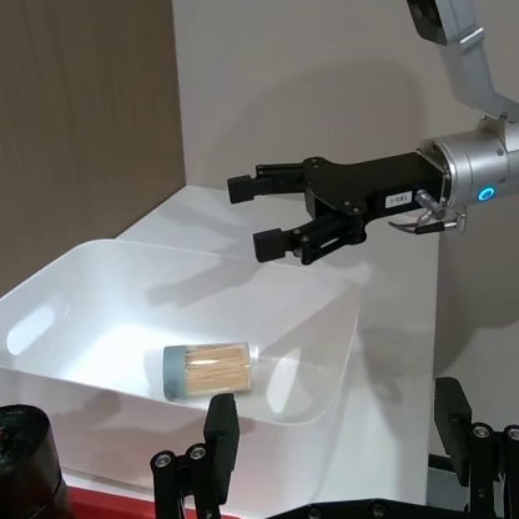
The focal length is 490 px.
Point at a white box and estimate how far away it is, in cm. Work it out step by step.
Position in the image: (70, 346)
Endpoints: (123, 482), (170, 248)
Size in pixels = √((170 - 123)² + (482 - 248)²) = 239 px
Real size ≈ 22.3 cm
Distance = focal length · real size / size in pixels = 490 · 22.3 / 239 = 45.7 cm
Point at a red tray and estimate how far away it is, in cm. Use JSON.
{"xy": [106, 515], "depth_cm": 30.9}
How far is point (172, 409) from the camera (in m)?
0.328
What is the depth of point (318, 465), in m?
0.370
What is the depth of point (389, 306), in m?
0.648
